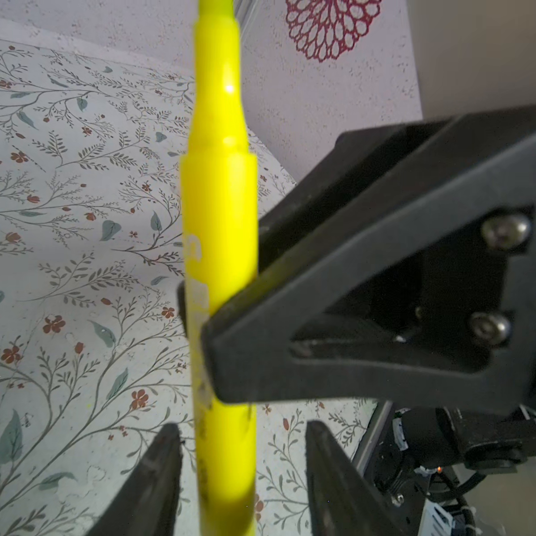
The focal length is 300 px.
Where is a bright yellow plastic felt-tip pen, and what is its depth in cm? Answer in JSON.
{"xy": [219, 164], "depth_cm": 5.3}
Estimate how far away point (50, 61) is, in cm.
47.2
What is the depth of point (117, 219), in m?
0.362
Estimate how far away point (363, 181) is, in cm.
8.6
